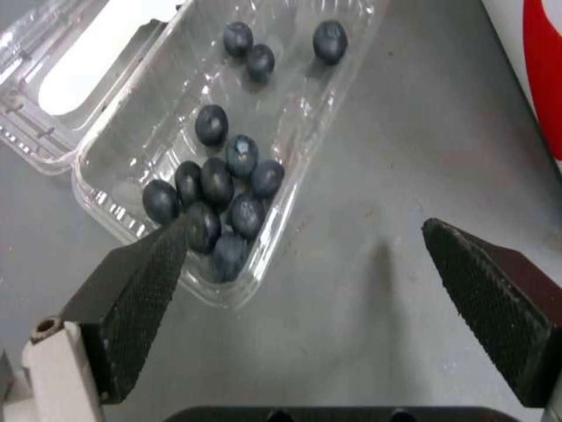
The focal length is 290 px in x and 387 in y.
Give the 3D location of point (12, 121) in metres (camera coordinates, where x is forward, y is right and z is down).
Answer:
(0.174, -0.169, -0.042)

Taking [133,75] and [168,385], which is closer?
[168,385]

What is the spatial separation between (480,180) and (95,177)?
8.59 inches

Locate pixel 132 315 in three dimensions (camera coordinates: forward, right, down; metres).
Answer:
(0.083, -0.045, 0.023)

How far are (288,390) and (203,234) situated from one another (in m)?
0.068

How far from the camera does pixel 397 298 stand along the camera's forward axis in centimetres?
13.8

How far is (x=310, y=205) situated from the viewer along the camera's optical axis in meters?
0.155

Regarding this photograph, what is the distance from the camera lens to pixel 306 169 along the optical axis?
6.38 inches

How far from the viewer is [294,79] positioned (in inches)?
7.22

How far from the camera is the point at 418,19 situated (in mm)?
202

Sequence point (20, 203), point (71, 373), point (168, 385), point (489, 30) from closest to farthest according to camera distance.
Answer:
point (71, 373), point (168, 385), point (20, 203), point (489, 30)

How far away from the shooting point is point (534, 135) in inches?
6.58

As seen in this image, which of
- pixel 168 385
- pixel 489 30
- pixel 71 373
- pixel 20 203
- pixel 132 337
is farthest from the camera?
pixel 489 30

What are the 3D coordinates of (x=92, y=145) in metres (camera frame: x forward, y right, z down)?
(0.167, -0.114, -0.029)

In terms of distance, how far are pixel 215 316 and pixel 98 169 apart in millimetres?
96

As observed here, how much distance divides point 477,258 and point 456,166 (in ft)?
0.287

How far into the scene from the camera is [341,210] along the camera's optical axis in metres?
0.153

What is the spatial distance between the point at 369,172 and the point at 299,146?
0.042 m

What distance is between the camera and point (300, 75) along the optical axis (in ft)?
0.606

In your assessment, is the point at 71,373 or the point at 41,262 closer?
the point at 71,373

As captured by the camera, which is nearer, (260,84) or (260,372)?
(260,372)

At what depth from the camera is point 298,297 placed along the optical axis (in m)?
0.139

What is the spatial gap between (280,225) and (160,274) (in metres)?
0.067
